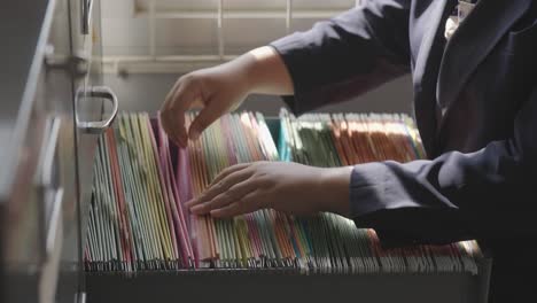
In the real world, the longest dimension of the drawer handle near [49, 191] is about 0.4 feet.
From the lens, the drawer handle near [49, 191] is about 4.0 feet away.
